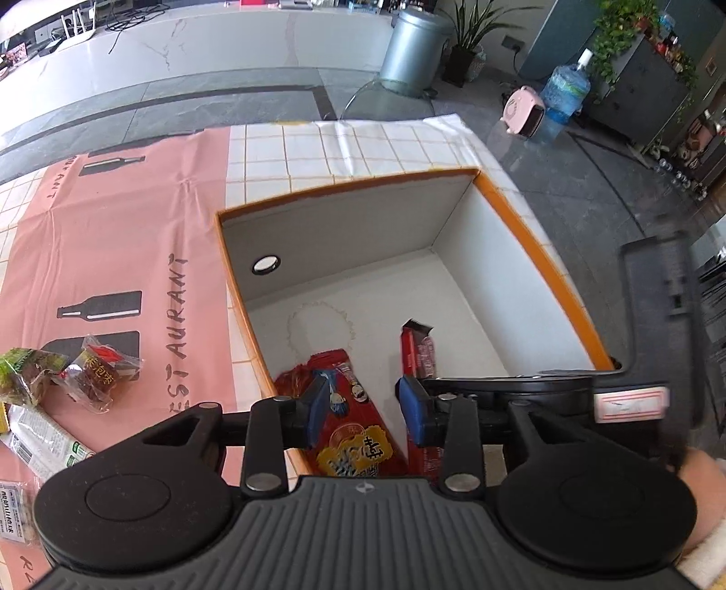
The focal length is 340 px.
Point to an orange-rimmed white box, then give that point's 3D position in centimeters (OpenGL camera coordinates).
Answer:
(536, 254), at (13.5, 3.8, -24.0)

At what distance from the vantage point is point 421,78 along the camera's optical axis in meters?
1.283

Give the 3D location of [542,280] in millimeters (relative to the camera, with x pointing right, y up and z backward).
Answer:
(142, 18, -242)

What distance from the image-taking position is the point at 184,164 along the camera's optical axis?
335 mm

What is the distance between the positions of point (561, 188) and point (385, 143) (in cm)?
128.6

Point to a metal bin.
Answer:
(415, 46)

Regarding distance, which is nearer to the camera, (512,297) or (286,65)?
(512,297)

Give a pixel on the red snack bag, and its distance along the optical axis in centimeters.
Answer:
[354,436], 22.2 centimeters

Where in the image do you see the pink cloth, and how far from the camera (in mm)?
(114, 236), 273 mm

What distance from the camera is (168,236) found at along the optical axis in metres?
0.289

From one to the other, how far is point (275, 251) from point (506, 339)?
0.220 metres

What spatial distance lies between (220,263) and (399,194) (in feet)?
0.559

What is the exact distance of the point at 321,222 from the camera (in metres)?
0.232

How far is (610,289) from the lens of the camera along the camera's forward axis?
1.078 m

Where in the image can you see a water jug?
[563, 93]

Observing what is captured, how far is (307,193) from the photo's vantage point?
20.0 centimetres

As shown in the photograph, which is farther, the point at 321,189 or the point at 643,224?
the point at 643,224

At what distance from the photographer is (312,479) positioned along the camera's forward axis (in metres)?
0.060

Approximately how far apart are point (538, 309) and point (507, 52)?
2265 millimetres

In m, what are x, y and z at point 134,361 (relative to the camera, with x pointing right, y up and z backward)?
(-0.188, -0.048, -0.228)

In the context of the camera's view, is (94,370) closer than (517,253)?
Yes

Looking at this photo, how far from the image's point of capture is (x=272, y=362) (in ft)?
0.856
